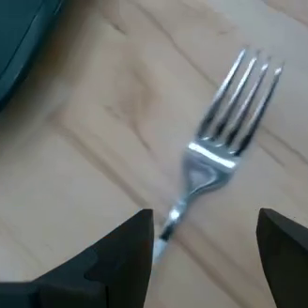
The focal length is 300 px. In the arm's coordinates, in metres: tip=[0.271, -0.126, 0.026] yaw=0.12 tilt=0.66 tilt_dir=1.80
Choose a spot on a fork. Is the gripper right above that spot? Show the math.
Fork: pixel (235, 103)
Spot straight below the gripper: (204, 231)
Gap right in the picture ≈ 0.018 m
Gap up in the picture ≈ 0.069 m
Picture right, in the arm's axes = (cos(yaw), sin(yaw)) = (cos(0.12), sin(0.12)) = (0.993, 0.120)
Picture up, in the arm's axes = (-sin(yaw), cos(yaw)) = (-0.120, 0.993)
Move = gap right · picture right + gap up · picture up = 0.018 · (0.993, 0.120) + 0.069 · (-0.120, 0.993) = (0.010, 0.071) m
Target = tip + move = (0.271, -0.126) + (0.010, 0.071) = (0.281, -0.055) m
Distance to move = √(0.010² + 0.071²) = 0.072 m
Lined up (within 0.02 m)? 0.072 ≥ 0.02, so no
